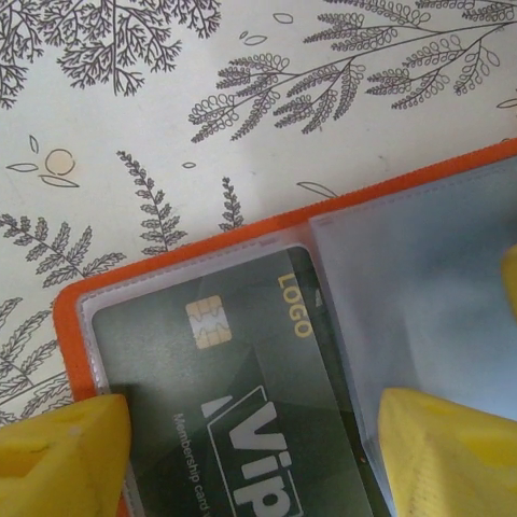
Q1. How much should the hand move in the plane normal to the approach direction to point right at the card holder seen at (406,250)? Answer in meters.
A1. 0.035 m right; 0.031 m up

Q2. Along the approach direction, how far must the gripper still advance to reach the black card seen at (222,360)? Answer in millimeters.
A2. About 9 mm

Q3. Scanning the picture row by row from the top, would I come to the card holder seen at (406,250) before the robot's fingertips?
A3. Yes

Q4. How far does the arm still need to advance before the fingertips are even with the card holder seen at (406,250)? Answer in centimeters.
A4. About 1.9 cm

